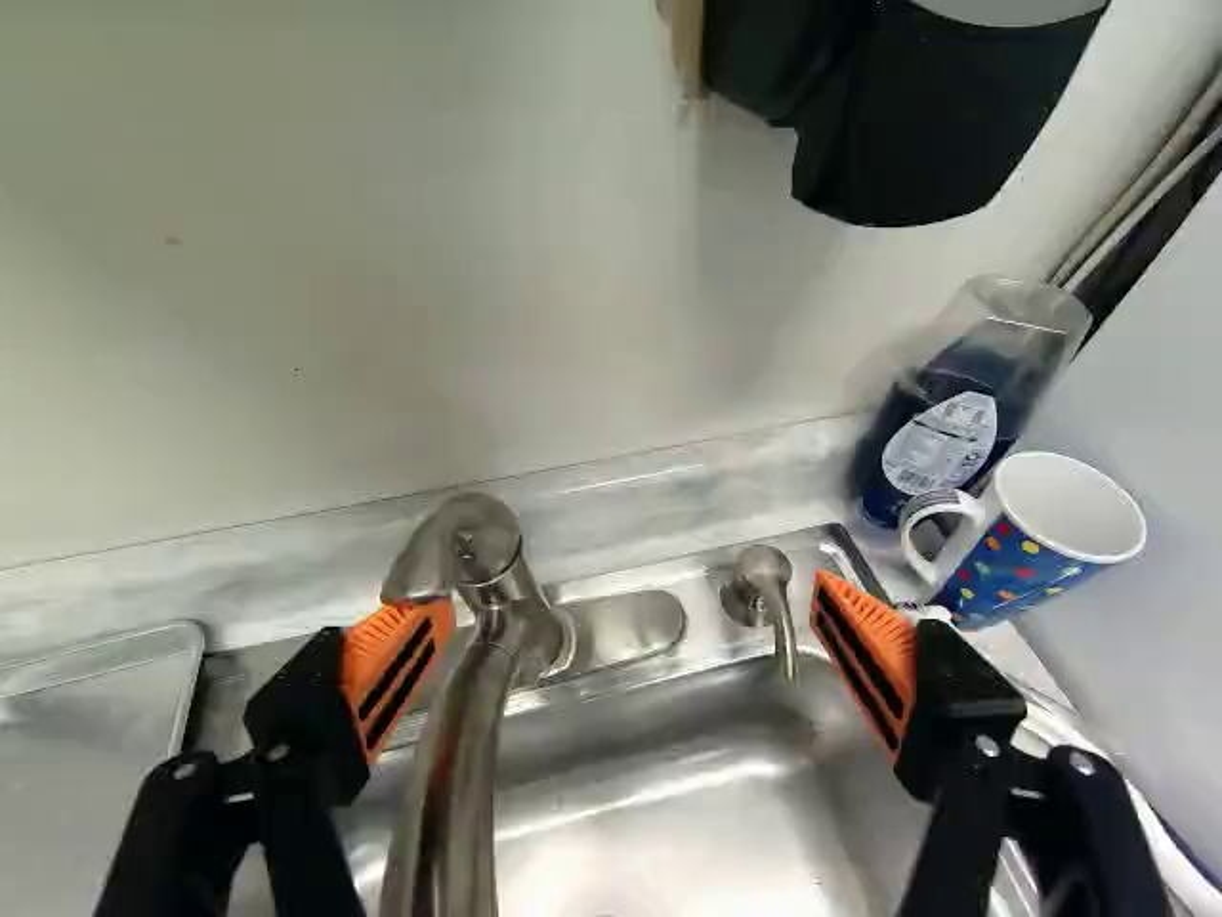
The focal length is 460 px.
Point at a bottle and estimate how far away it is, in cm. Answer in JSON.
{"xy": [957, 409], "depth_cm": 30.6}
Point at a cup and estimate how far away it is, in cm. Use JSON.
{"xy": [1051, 520], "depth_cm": 28.9}
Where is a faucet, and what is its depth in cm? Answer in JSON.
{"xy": [430, 851], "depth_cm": 14.1}
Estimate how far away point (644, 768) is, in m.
0.471
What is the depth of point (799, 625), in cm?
38.8
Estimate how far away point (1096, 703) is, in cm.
32.7
